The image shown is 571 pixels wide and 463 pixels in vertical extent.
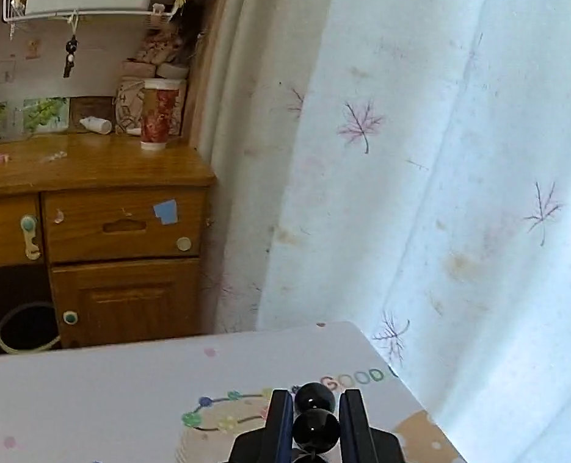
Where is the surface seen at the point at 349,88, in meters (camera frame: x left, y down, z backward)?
(-0.069, -0.165, -0.404)

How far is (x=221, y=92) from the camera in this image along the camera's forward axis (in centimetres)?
78.6

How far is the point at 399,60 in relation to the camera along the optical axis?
1.278ft

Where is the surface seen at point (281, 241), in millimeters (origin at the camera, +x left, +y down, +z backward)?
(5, 12, -476)

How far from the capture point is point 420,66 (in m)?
0.381

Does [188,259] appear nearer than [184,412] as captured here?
No

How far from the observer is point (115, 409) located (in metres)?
0.291

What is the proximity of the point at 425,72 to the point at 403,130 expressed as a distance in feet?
0.255

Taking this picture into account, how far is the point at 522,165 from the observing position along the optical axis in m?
0.271

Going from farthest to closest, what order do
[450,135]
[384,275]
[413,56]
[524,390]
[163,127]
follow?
1. [163,127]
2. [384,275]
3. [413,56]
4. [450,135]
5. [524,390]

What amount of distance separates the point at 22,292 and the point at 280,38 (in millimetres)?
964

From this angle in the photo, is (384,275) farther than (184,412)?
Yes

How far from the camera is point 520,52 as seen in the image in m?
0.252

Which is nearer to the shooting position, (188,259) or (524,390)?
(524,390)

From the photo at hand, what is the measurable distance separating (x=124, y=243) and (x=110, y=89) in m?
0.593

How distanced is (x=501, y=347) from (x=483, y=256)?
85mm

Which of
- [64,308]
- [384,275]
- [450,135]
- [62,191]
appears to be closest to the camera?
[450,135]

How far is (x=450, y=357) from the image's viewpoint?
0.335 meters

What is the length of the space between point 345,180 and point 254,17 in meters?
0.424

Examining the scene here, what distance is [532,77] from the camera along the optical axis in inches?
9.74

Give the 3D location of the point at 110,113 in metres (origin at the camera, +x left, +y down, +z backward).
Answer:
(0.535, -0.387, -1.039)

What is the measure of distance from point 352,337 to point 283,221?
173mm

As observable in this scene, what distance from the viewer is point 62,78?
0.937m
